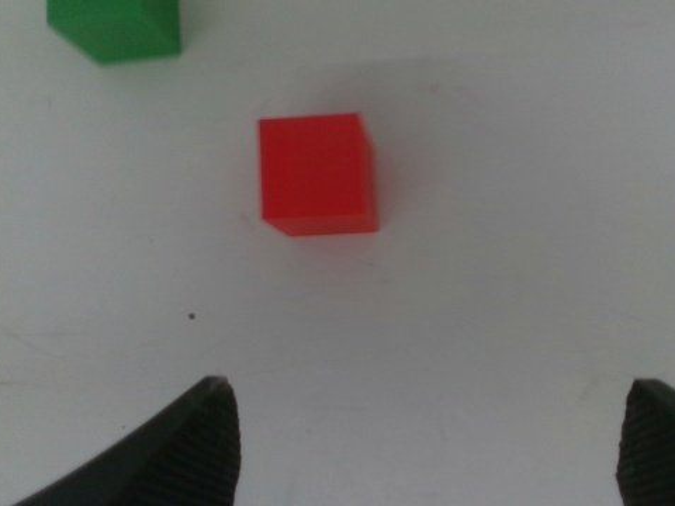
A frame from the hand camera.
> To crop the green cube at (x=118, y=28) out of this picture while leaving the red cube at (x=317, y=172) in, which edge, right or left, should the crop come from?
left
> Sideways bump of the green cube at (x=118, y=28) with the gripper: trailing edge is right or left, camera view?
right
